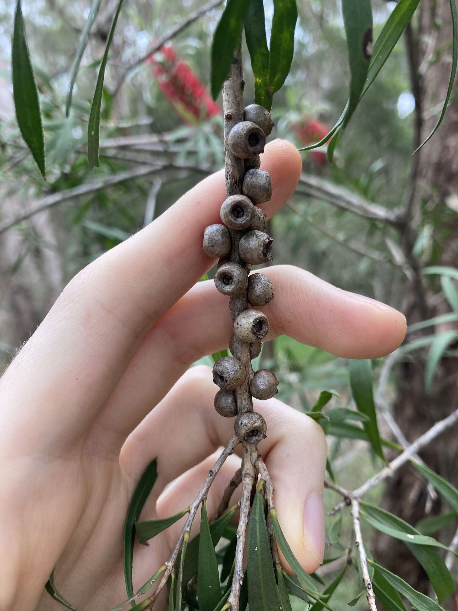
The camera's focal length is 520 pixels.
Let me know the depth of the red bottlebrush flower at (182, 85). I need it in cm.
Its depth is about 35.2 cm.
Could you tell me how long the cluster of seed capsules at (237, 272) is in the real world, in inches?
Estimated 2.8 in.
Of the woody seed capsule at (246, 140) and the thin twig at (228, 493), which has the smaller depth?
The woody seed capsule, by the look of it.
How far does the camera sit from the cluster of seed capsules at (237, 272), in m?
Roughly 0.108 m from the viewpoint.
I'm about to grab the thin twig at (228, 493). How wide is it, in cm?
I'd put it at 0.2 cm.
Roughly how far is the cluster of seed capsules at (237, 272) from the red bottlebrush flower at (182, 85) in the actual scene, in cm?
About 28.5 cm, straight-line.
